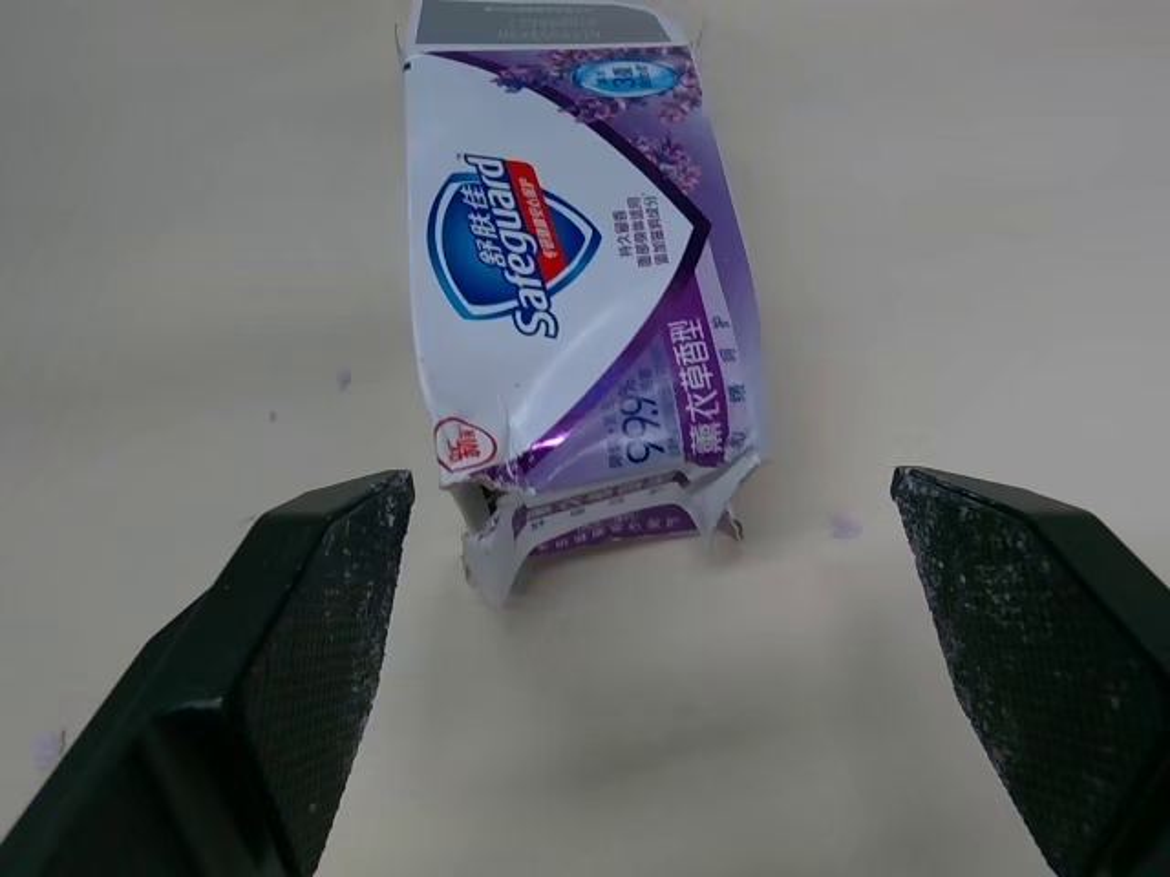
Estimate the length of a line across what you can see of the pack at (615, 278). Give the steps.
True size ≈ 5.5 cm
Edge pixels: (412, 308), (747, 260)
Size in the image = √((747 − 412)² + (308 − 260)²) = 338 px
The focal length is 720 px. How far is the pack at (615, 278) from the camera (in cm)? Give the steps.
Distance = focal length × true size / size in the image = 720 × 5.5 / 338 = 11.7 cm
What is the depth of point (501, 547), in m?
0.118
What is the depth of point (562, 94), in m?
0.131
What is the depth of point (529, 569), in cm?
13.6
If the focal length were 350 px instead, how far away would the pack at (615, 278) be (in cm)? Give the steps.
Distance = focal length × true size / size in the image = 350 × 5.5 / 338 = 5.7 cm
